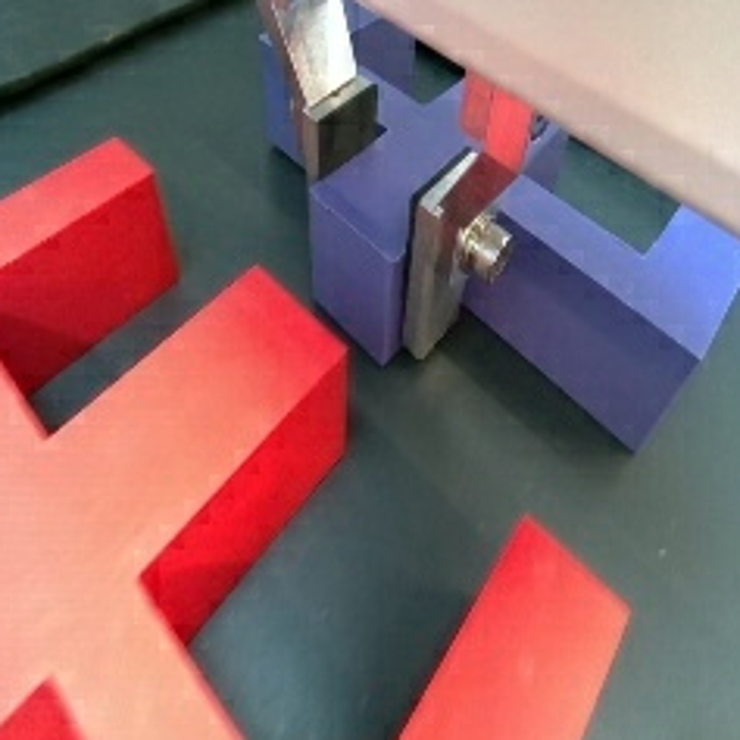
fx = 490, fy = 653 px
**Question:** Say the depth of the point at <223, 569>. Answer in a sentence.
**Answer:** The camera is 0.100m from the point at <223, 569>.

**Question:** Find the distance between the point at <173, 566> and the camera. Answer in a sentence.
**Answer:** Its depth is about 0.085m.

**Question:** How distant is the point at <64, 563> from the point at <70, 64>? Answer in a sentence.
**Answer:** I get 0.200m.

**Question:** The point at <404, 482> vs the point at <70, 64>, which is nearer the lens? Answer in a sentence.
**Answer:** It's the point at <404, 482>.

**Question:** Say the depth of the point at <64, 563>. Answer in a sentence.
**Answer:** It's roughly 0.078m from the lens.

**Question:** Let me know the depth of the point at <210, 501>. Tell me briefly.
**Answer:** Depth: 0.086m.

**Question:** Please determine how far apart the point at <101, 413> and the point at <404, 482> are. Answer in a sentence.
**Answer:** I get 0.071m.

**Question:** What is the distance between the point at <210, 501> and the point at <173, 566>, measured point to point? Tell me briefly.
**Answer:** Just about 0.011m.

